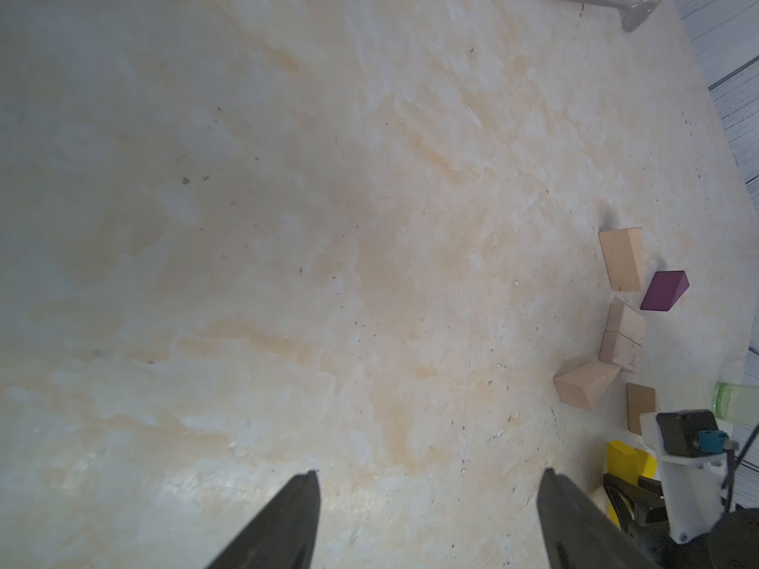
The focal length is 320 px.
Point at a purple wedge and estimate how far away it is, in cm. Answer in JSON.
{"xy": [666, 291], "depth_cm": 37.1}
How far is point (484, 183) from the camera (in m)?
0.237
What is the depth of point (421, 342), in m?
0.214
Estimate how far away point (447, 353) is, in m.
0.226
